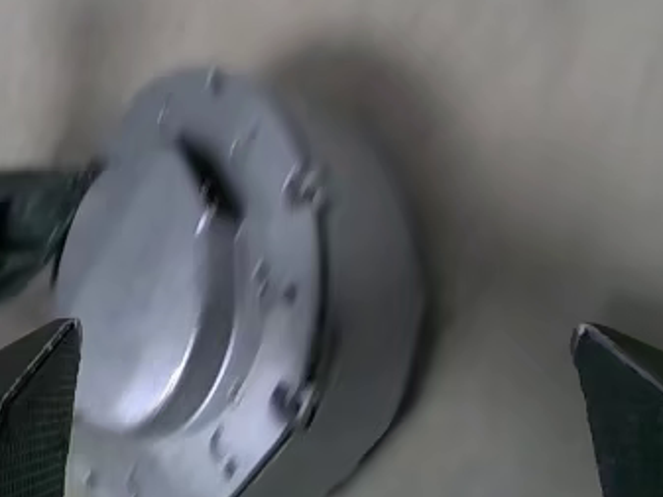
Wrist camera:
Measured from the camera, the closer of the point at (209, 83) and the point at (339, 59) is the point at (209, 83).
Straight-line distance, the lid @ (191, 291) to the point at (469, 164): 5.0 centimeters.
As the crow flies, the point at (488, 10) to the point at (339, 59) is 3.5 centimeters.
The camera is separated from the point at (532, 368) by 11.7 centimeters.
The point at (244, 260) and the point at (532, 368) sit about 4.5 centimeters from each other.
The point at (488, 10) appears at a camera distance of 13.3 centimeters.
